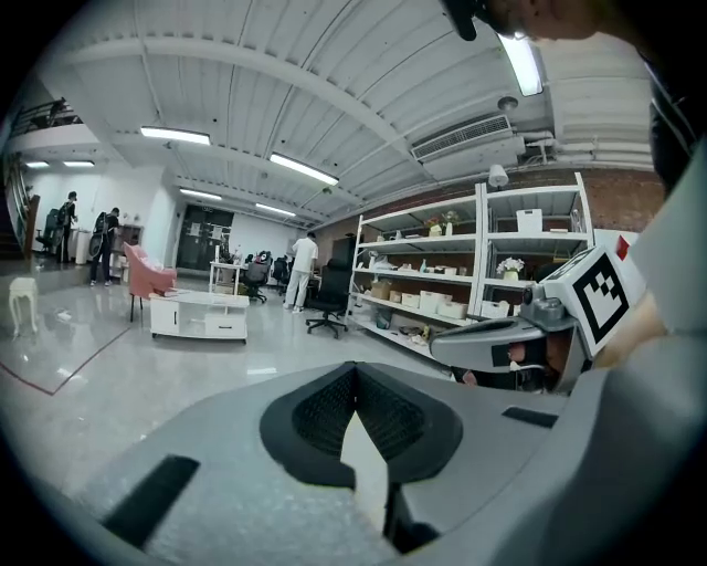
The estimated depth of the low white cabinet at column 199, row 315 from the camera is 1.29 metres.
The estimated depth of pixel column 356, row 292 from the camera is 3.04 metres.
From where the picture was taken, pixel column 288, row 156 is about 2.57 metres away.
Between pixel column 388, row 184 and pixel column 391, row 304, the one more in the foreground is pixel column 391, row 304.
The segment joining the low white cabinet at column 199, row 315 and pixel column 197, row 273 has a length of 4.68 metres.
